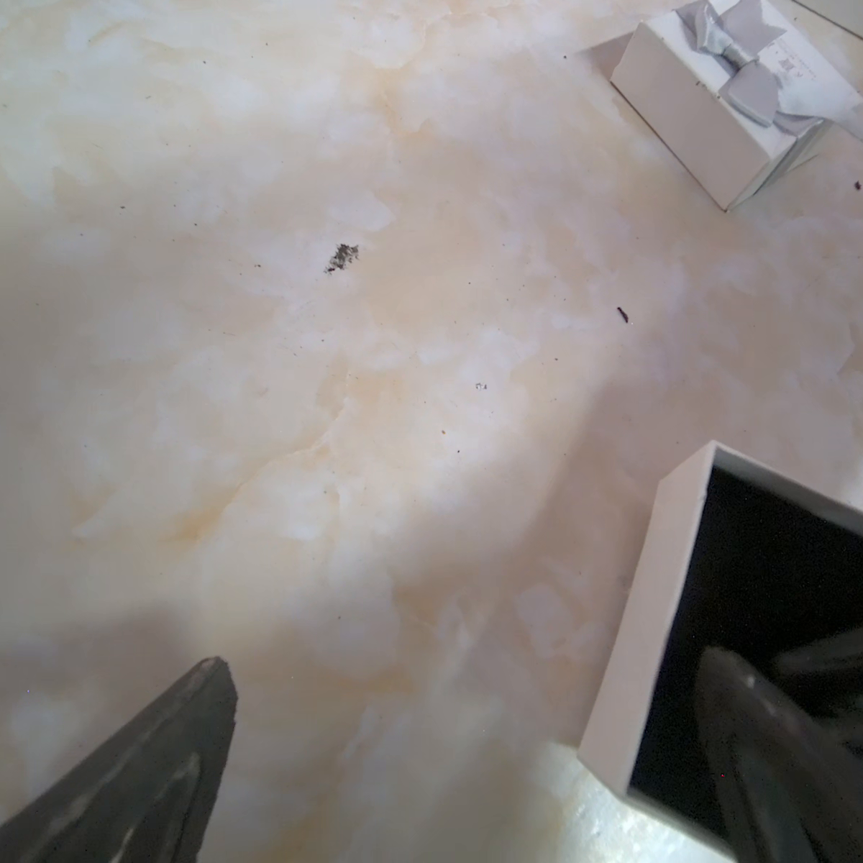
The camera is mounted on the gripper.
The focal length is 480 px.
For a straight-on approach to the closed white bow box seen at 729,96, shift the end effector 10.3 cm to the right and 10.5 cm up.
